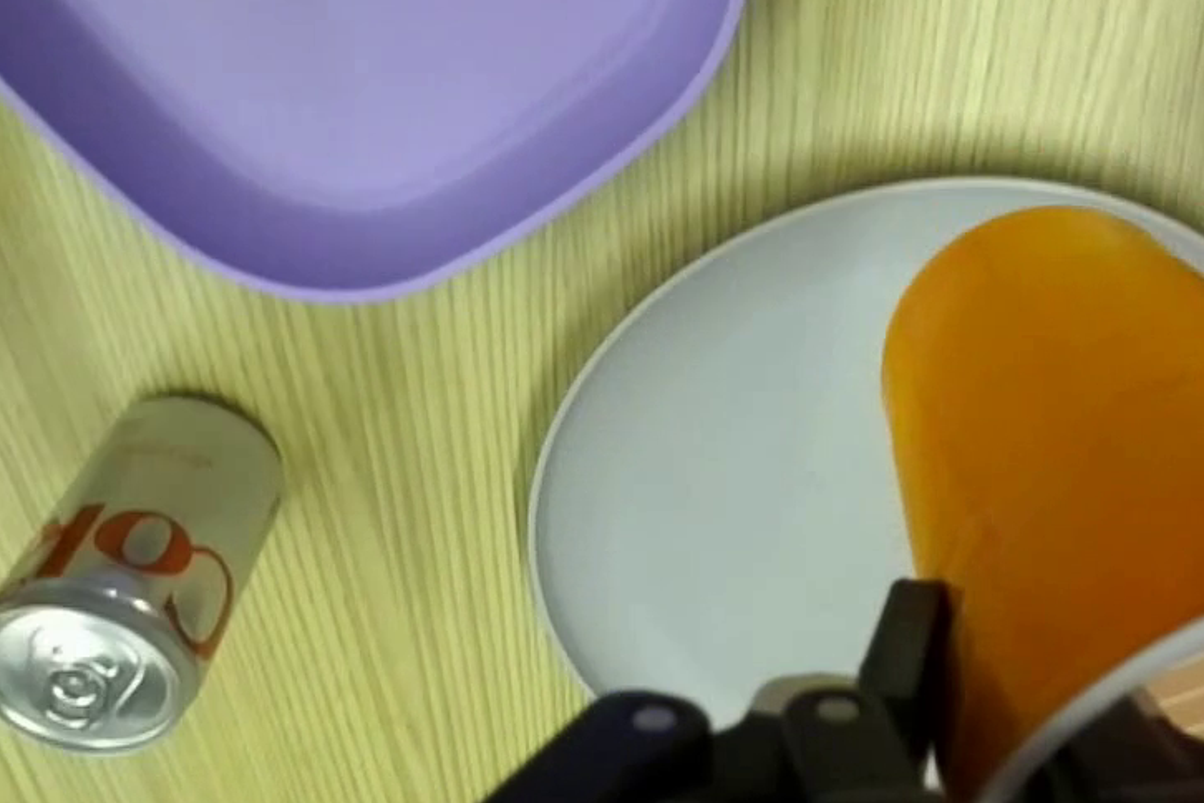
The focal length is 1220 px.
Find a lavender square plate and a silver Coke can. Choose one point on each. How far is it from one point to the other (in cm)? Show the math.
Lavender square plate: pixel (342, 103), depth ~ 33.1 cm
Silver Coke can: pixel (113, 601), depth ~ 30.7 cm
Gap across the image ~ 14.3 cm
Depth gap = 33.1 - 30.7 = 2.4 cm
Total distance = sqrt(gap across the image**2 + depth gap**2) = sqrt(14.3**2 + 2.4**2) = 14.5 cm
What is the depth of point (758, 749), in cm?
12.6
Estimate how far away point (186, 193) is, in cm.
31.7
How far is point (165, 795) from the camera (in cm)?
49.7
